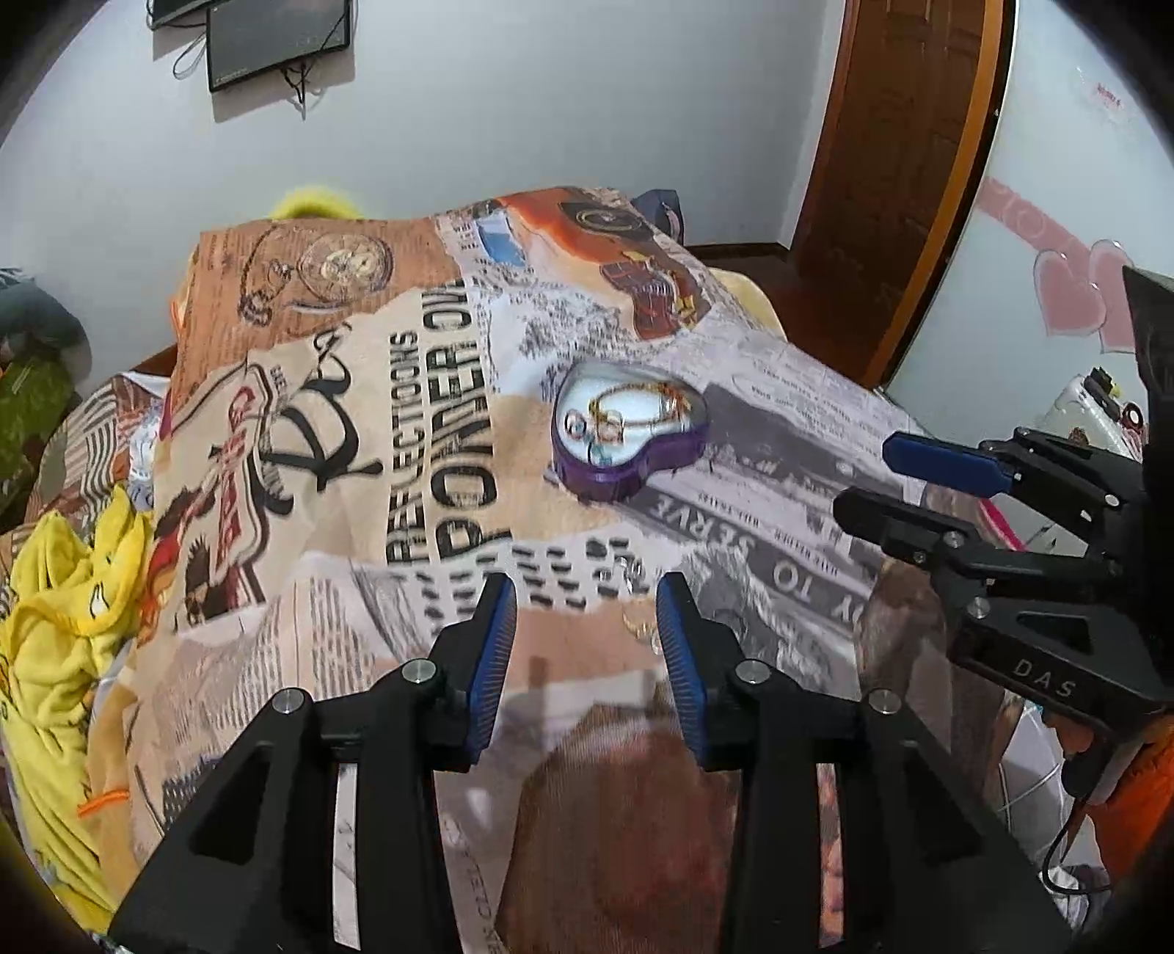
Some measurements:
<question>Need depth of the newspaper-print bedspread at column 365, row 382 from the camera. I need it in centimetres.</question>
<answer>The depth is 30.4 cm.</answer>
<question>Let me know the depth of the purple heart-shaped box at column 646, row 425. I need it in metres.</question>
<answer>0.273 m.</answer>
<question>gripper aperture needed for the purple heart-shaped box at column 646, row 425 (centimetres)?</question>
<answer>Approximately 9.7 cm.</answer>
